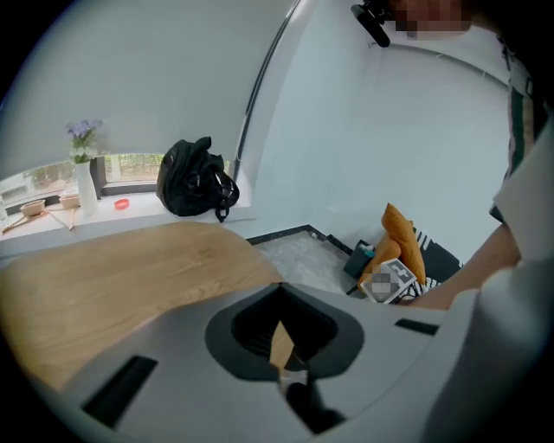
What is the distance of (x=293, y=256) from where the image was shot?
1.14 meters

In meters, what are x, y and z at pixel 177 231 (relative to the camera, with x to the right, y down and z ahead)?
(-0.318, 0.035, 0.349)

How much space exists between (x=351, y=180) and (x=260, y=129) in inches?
43.19

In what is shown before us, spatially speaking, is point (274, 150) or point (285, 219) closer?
point (274, 150)

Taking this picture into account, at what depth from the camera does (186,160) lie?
16.98 inches

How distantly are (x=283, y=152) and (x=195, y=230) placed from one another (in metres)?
0.71

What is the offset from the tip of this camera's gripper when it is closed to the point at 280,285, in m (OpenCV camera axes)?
(-0.006, -0.002, -0.012)

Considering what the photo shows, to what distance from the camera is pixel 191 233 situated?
1.207 ft

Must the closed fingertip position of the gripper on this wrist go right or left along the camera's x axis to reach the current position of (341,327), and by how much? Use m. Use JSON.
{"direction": "right", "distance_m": 0.021}

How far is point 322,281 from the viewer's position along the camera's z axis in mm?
951

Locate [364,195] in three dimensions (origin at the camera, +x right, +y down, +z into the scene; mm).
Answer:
(919, -270, 1228)

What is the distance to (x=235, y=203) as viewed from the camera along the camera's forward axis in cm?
79.2

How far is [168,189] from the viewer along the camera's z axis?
0.44m

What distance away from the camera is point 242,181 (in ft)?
2.89

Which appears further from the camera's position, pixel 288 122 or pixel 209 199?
pixel 288 122

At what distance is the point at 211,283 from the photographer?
0.838 feet

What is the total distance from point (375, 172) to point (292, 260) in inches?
47.69

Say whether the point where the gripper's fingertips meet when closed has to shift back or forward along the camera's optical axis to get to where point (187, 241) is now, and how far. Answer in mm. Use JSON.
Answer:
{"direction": "forward", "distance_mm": 220}

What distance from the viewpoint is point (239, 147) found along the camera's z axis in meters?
0.83

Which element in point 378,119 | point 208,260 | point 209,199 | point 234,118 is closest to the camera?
point 208,260

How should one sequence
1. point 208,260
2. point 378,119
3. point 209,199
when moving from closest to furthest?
point 208,260 → point 209,199 → point 378,119

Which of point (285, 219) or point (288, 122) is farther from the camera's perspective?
point (285, 219)

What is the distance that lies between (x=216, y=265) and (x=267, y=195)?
684 mm

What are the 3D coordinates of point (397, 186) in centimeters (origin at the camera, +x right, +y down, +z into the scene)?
(116.0, -33.1, 98.6)

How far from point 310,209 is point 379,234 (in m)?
0.81

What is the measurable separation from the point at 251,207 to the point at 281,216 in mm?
382

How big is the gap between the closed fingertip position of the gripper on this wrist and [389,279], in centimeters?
20.9
